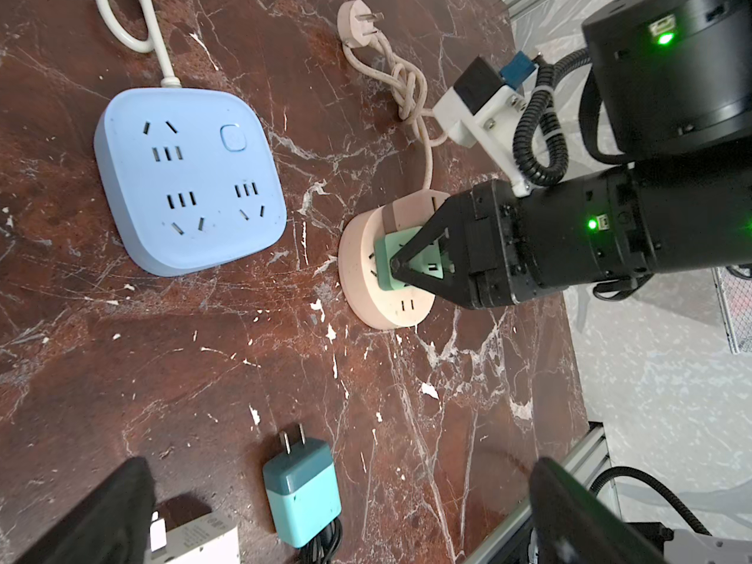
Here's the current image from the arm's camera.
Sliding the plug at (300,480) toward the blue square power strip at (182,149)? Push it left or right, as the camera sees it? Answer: left
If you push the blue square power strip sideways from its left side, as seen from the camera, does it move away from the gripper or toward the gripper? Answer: toward the gripper
